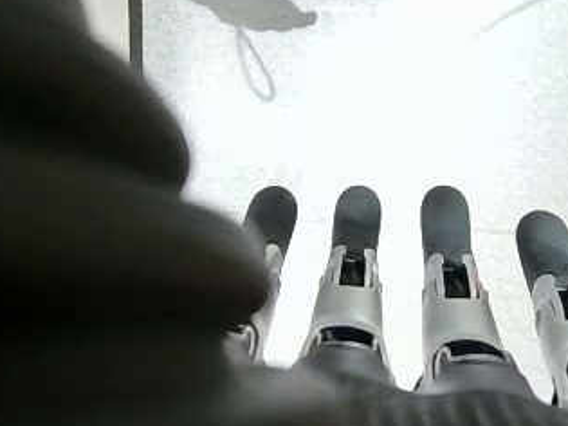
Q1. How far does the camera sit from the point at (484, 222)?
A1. It's roughly 52.2 cm from the lens.

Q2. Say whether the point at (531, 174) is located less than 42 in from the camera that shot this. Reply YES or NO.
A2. YES

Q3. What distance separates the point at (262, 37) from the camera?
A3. Close to 48.4 cm.

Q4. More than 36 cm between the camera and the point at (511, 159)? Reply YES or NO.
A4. YES

